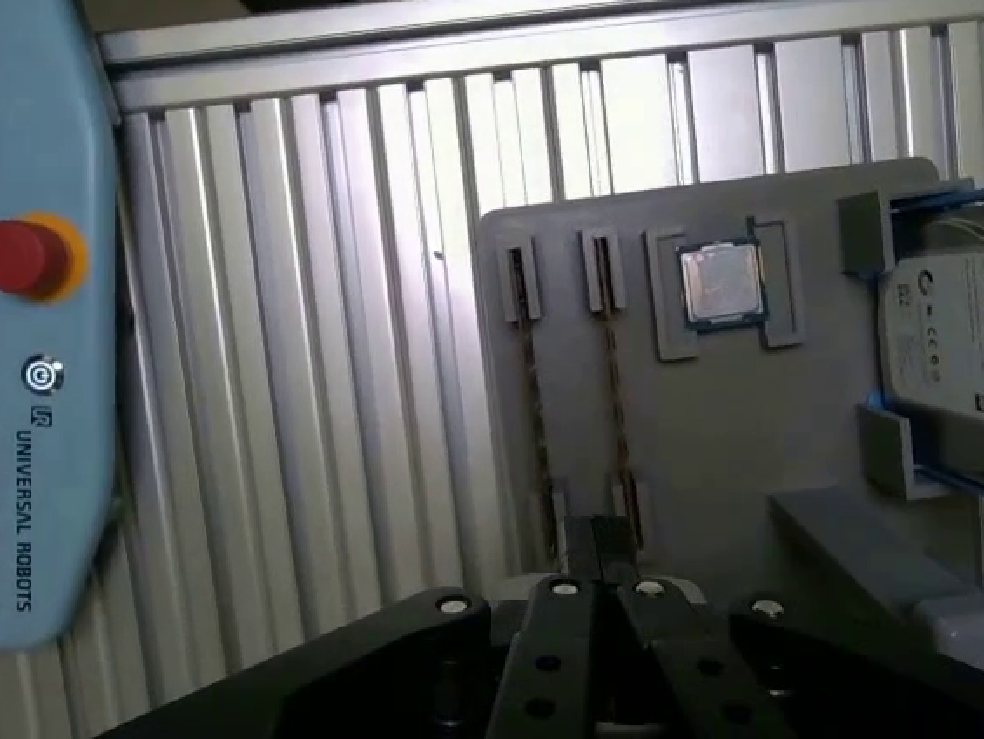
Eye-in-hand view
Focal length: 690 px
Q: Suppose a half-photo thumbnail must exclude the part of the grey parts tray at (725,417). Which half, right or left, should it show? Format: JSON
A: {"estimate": "left"}
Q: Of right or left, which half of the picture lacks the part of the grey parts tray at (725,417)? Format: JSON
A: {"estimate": "left"}
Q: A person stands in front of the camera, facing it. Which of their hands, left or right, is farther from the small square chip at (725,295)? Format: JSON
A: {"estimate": "right"}
